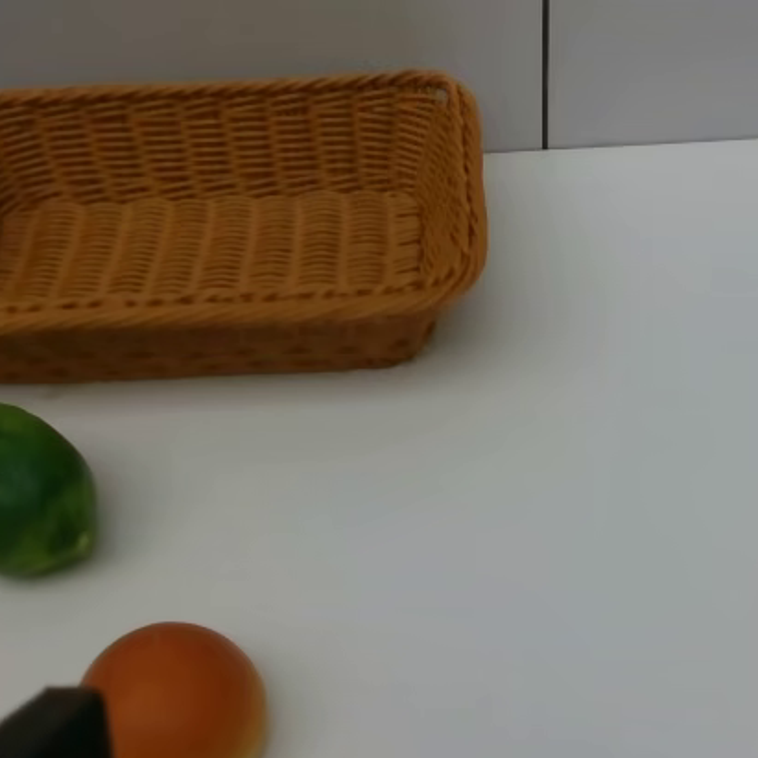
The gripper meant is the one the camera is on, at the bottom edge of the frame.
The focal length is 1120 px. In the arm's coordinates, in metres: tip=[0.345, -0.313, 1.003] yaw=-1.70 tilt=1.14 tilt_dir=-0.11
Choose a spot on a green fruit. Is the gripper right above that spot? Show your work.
Green fruit: pixel (2, 487)
Where the gripper would land: below the picture
Offset right in the picture: about -0.187 m
Offset up in the picture: about 0.230 m
Picture right, in the arm's axes = (cos(yaw), sin(yaw)) = (cos(-1.70), sin(-1.70)) = (-0.129, -0.992)
Picture up, in the arm's axes = (-sin(yaw), cos(yaw)) = (0.992, -0.129)
Move = offset right * picture right + offset up * picture up = -0.187 * (-0.129, -0.992) + 0.230 * (0.992, -0.129) = (0.252, 0.156) m
New position = tip + move = (0.345, -0.313) + (0.252, 0.156) = (0.597, -0.157) m
Length of the move = sqrt(0.252^2 + 0.156^2) = 0.296 m
Lined up (within 0.02 m)? 0.296 >= 0.02, so no
